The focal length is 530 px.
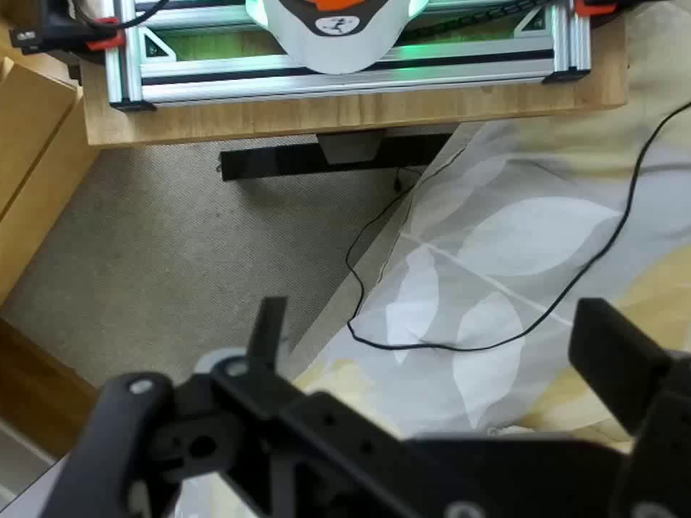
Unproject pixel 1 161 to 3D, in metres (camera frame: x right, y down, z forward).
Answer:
(-0.693, -0.197, 1.043)

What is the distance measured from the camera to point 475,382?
690 mm

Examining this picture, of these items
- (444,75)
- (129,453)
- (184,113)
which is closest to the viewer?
(129,453)

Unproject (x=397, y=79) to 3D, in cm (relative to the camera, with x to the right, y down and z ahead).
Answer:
(5.5, -19.2, 56.6)

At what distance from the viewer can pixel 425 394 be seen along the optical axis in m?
0.697

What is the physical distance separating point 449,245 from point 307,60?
0.991 ft

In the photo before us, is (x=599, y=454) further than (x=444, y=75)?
No

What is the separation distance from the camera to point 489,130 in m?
0.761

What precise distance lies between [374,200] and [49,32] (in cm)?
95.3

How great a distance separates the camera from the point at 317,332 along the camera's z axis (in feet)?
3.671

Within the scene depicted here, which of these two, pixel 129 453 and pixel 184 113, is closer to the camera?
pixel 129 453

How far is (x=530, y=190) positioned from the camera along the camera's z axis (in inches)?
26.95

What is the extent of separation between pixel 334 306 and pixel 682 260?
24.46 inches

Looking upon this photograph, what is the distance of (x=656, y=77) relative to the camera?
0.660 m

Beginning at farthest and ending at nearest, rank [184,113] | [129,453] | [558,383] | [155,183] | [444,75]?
[155,183] > [558,383] > [184,113] > [444,75] > [129,453]

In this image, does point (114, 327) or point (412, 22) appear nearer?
point (412, 22)

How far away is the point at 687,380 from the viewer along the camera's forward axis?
0.374 feet

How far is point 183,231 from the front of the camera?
1412 mm

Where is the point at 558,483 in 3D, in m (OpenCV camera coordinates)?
(0.034, 0.036, 0.086)

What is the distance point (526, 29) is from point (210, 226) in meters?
1.017

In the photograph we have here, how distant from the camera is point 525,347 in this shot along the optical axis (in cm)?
68.1

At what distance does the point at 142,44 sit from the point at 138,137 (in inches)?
4.08
